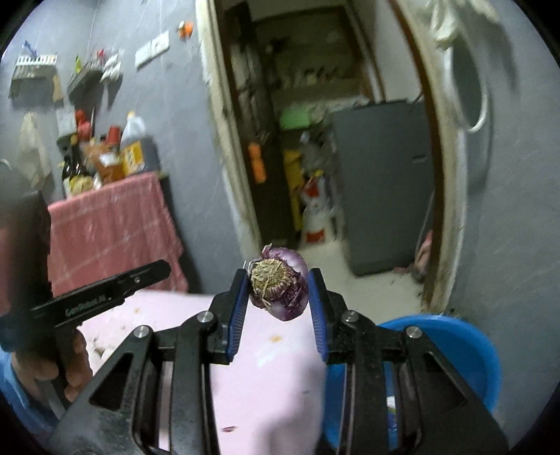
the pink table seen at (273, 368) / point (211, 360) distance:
16.2 centimeters.
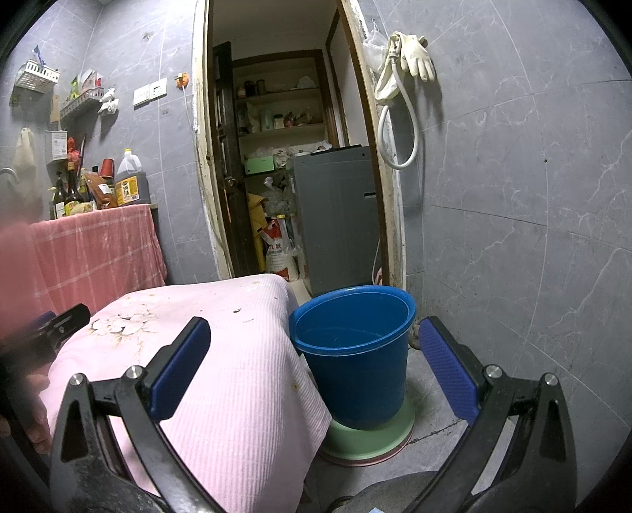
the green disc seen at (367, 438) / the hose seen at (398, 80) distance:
109.8 centimeters.
